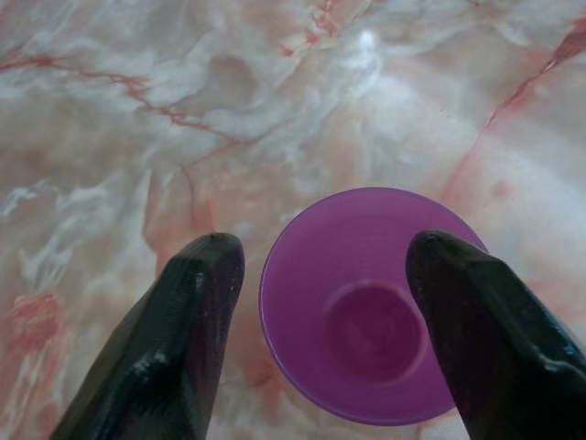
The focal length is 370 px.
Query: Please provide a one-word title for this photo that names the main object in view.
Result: Cup
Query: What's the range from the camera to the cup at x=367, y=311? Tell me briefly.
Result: 19cm from the camera.
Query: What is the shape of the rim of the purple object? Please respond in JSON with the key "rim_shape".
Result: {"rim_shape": "circular"}
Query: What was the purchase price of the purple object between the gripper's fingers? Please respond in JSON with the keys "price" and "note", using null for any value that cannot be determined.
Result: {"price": null, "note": "The price cannot be determined from the photo."}
